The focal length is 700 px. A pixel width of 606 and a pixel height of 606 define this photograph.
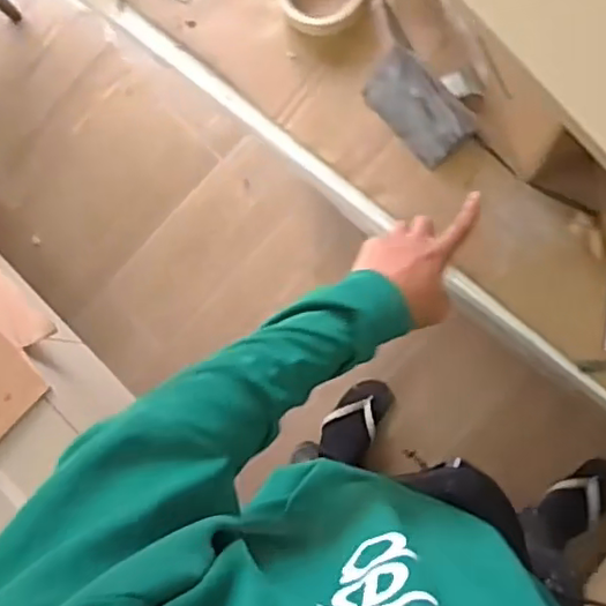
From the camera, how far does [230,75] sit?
2.665 feet

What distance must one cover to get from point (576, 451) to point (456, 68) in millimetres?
954

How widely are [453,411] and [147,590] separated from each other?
1.331 m

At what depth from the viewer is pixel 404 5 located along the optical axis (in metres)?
0.787

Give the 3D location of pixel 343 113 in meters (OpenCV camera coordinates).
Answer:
(0.044, -0.204, 0.791)

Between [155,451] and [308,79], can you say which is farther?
[308,79]

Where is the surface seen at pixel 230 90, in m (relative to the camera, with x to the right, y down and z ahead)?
(-0.082, -0.235, 0.813)

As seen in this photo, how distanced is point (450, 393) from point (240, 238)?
581mm

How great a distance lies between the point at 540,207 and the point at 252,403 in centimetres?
41.1

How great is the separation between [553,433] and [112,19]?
1137 mm

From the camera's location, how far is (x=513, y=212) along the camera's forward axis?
2.465 feet

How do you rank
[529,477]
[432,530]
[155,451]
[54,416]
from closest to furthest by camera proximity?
[155,451], [432,530], [54,416], [529,477]

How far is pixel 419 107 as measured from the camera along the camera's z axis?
752 mm

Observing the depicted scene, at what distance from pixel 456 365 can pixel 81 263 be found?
0.867m

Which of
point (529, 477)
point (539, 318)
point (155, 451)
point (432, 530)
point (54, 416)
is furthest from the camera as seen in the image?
point (529, 477)

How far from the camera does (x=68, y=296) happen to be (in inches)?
60.87

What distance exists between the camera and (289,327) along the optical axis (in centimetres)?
54.6

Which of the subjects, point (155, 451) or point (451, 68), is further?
point (451, 68)

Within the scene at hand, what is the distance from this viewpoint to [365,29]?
2.599 ft

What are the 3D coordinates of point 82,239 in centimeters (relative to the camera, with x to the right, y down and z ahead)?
(-50.2, -13.9, 160.3)

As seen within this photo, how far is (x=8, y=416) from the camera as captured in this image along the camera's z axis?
1.077 m

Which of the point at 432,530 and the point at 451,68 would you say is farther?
the point at 451,68

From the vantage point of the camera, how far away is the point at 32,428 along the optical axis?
1.073m
